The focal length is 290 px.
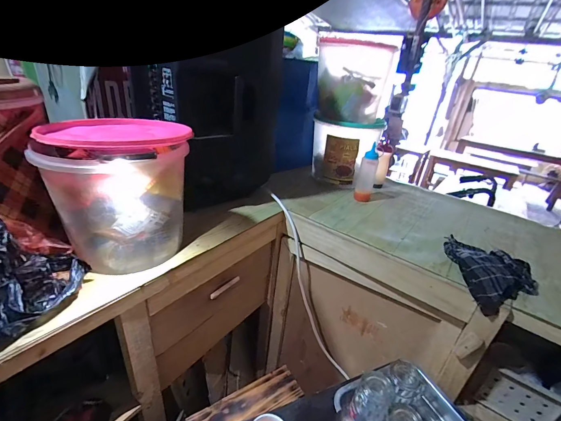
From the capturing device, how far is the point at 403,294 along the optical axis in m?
0.723

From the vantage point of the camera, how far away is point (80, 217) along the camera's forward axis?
49.7 cm

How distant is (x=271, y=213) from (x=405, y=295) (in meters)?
0.416

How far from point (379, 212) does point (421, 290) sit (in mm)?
280

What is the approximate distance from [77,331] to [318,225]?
1.878ft

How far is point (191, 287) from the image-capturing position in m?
0.661

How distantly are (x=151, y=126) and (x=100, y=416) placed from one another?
24.76 inches

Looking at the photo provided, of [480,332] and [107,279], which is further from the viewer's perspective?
[480,332]

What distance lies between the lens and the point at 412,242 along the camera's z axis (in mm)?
764

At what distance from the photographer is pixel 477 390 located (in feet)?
2.408

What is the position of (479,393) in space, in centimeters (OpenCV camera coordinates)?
(51.1, 47.0, 73.3)

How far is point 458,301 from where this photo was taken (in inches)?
25.03

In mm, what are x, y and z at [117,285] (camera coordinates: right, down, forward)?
(-302, 139, 535)

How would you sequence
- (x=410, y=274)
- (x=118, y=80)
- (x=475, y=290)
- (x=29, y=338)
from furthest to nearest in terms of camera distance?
1. (x=118, y=80)
2. (x=410, y=274)
3. (x=475, y=290)
4. (x=29, y=338)

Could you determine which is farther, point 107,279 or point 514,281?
point 514,281

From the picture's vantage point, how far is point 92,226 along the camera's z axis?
504mm

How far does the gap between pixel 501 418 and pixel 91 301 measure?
975mm

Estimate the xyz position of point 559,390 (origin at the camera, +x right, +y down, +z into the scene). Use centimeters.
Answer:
(74.8, 48.4, 76.5)

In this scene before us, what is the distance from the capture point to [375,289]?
777 mm

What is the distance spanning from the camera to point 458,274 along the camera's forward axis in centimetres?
65.0

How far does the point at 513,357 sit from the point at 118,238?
1.020m

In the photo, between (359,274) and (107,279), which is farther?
(359,274)

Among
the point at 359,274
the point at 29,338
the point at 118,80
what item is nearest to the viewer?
the point at 29,338
